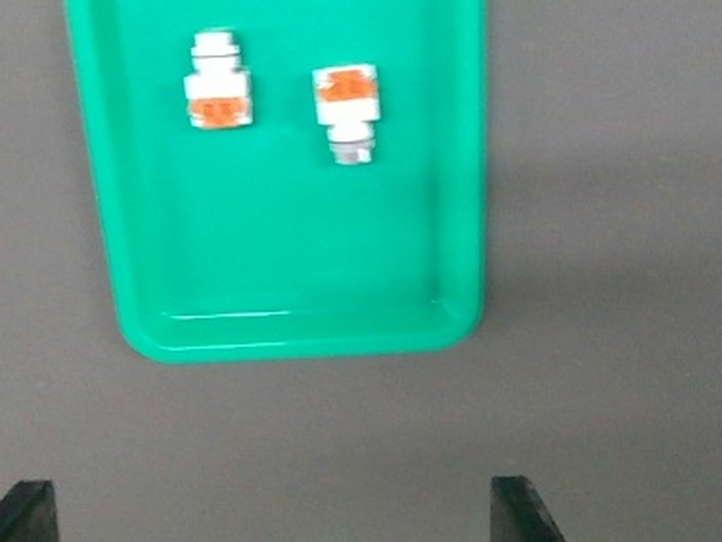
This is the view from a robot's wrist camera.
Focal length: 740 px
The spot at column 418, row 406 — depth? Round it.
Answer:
~60 cm.
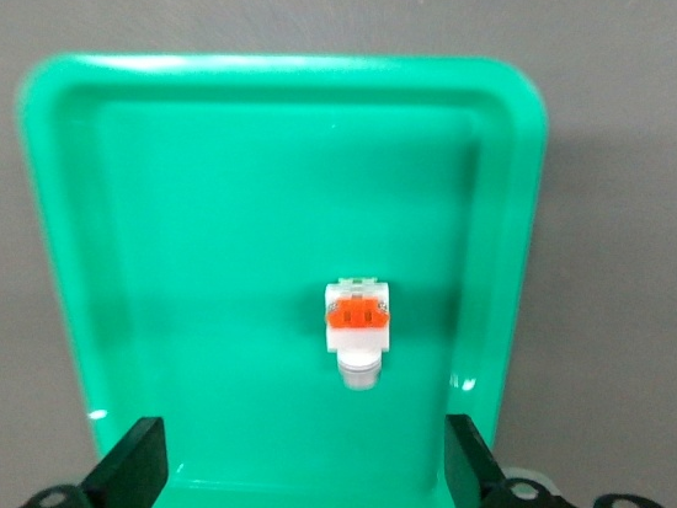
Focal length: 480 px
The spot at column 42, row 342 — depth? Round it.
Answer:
~32 cm.
